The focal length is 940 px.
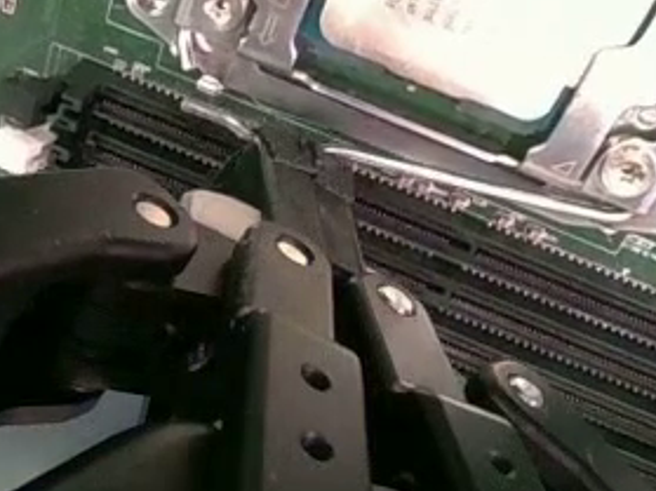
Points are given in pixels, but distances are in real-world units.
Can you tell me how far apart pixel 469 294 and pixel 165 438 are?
0.319 feet

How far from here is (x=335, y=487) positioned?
3.11 inches

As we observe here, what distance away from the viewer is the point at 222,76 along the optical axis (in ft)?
0.514

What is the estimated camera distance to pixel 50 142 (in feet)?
0.515

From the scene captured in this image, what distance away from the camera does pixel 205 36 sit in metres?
0.152

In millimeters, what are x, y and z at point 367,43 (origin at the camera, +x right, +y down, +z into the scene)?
(6, -31, 146)

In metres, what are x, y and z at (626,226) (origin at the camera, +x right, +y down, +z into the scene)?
(0.049, -0.003, 0.162)

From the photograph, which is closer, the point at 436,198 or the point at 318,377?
the point at 318,377

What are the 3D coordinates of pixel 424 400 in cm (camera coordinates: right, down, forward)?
(1.0, 1.7, 10.3)

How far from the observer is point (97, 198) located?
0.343ft

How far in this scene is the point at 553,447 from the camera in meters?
0.113

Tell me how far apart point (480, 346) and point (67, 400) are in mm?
94

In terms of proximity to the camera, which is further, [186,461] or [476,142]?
[476,142]

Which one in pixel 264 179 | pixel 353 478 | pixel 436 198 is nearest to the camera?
pixel 353 478

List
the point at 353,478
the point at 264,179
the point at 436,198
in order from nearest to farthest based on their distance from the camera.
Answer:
the point at 353,478 → the point at 264,179 → the point at 436,198

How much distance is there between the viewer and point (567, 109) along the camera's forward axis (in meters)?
0.147

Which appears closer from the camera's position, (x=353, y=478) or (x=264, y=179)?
(x=353, y=478)

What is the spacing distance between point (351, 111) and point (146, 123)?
1.43 inches

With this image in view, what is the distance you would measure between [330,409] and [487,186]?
0.268 ft

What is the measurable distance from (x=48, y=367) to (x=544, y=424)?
0.059 m

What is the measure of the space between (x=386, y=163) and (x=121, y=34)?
0.168 feet

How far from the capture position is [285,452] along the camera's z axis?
0.079 meters

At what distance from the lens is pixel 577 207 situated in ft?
0.527
